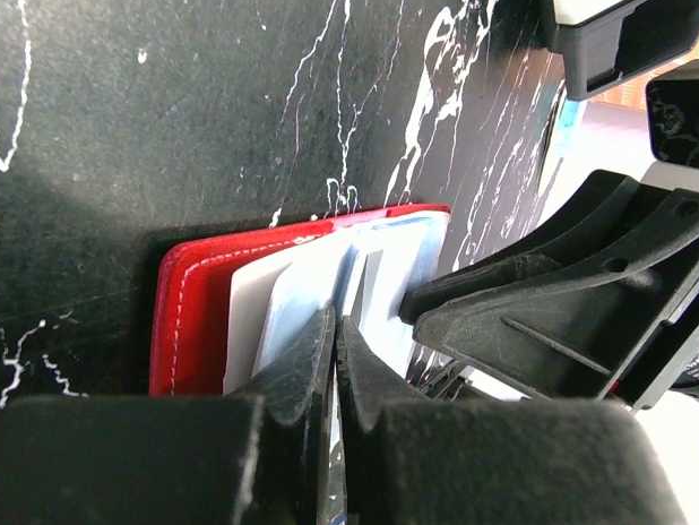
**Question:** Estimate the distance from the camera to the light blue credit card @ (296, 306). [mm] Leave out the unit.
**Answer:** 132

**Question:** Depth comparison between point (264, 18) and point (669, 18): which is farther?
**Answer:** point (669, 18)

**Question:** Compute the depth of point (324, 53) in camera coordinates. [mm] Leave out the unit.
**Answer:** 107

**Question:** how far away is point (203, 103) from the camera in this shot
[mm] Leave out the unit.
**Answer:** 82

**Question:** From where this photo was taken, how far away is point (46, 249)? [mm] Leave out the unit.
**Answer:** 67

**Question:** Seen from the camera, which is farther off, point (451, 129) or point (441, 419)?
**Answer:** point (451, 129)

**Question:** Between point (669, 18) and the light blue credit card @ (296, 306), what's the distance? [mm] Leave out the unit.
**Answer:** 291

